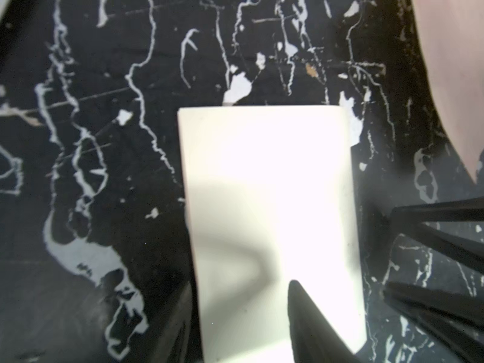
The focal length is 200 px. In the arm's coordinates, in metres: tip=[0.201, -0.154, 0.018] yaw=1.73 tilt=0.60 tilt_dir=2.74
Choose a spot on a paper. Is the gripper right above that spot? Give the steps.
Paper: at (268, 161)
Spot straight below the gripper: (234, 282)
Error right in the picture ≈ 0.019 m
Error up in the picture ≈ 0.059 m
Picture right, in the arm's axes = (cos(yaw), sin(yaw)) = (cos(1.73), sin(1.73)) = (-0.159, 0.987)
Picture up, in the arm's axes = (-sin(yaw), cos(yaw)) = (-0.987, -0.159)
Move = error right × picture right + error up × picture up = 0.019 × (-0.159, 0.987) + 0.059 × (-0.987, -0.159) = (-0.061, 0.009) m
Goal = tip + move = (0.201, -0.154) + (-0.061, 0.009) = (0.140, -0.145) m
Distance to move = √((-0.061)² + 0.009²) = 0.062 m
Lined up (within 0.02 m)? 0.062 ≥ 0.02, so no
